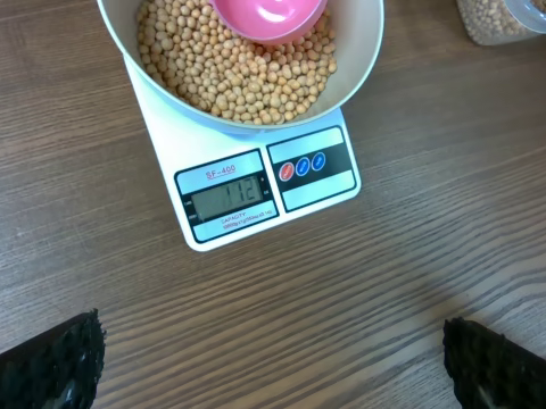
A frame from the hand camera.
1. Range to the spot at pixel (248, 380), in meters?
0.289m
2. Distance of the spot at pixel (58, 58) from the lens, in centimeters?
27.7cm
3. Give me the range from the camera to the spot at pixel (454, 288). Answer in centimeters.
34.4cm
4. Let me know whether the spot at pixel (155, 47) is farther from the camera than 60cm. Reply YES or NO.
NO
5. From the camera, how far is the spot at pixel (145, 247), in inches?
11.0in
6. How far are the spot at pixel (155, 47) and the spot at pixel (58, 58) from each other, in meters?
0.084m
